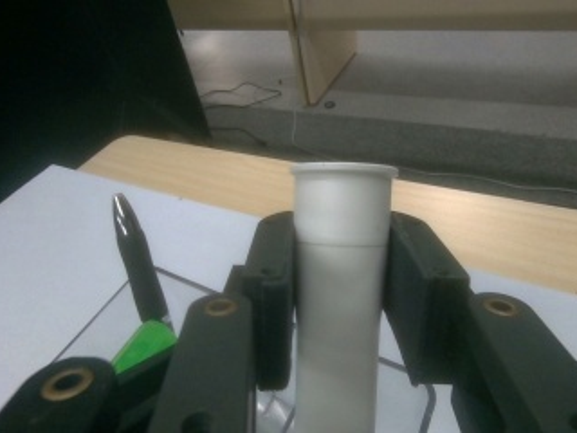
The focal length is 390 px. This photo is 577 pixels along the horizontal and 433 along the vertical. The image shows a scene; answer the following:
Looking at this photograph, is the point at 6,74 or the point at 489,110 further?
the point at 489,110

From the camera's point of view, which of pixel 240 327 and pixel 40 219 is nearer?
pixel 240 327

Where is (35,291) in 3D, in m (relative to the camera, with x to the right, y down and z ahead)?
(-0.203, 0.060, 0.322)

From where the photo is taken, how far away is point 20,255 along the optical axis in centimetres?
35.6

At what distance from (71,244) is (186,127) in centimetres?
125.3

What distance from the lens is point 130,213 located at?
15.9cm

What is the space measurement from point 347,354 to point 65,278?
31.4 centimetres

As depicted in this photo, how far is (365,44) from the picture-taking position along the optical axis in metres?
2.16

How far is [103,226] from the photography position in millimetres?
363

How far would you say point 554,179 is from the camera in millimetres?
1352

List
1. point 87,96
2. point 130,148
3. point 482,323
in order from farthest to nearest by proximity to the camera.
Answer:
1. point 87,96
2. point 130,148
3. point 482,323

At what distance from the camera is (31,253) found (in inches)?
13.97

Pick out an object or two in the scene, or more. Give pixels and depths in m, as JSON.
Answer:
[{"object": "grey-white marker", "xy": [338, 298], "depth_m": 0.077}]

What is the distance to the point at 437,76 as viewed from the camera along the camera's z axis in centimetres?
178.0

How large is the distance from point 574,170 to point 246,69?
1644mm

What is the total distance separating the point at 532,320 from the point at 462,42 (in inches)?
90.17

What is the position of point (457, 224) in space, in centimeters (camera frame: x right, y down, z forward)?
(13.9, 0.7, 31.6)

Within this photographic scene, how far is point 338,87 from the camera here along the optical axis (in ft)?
6.13
